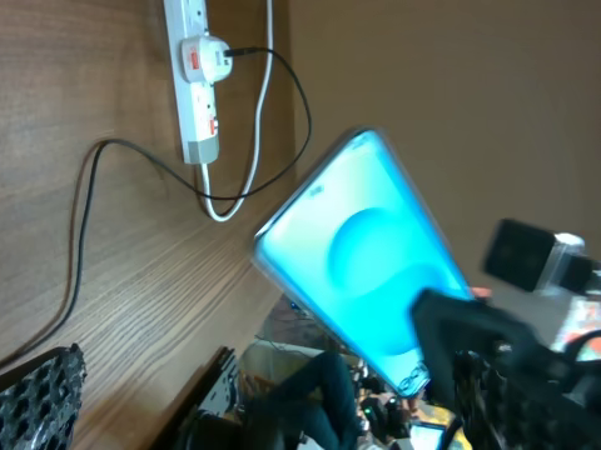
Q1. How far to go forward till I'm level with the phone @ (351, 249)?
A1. 8.7 cm.

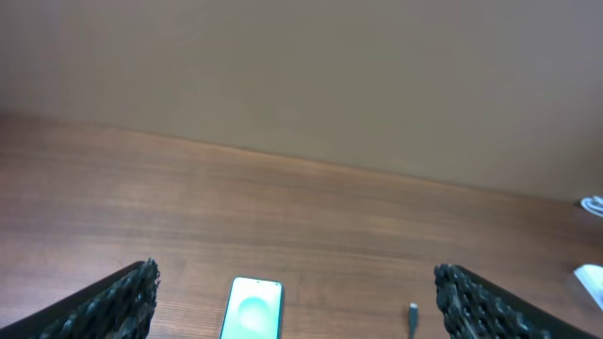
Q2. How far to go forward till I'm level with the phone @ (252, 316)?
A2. 19.1 cm.

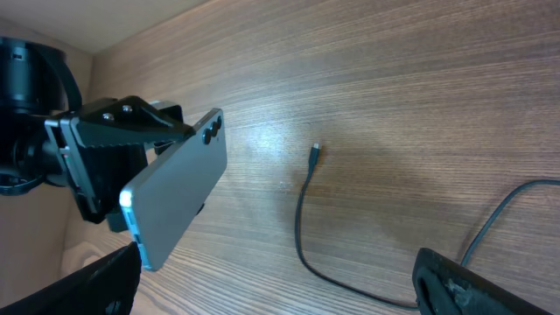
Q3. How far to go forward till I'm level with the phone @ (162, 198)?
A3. 9.0 cm.

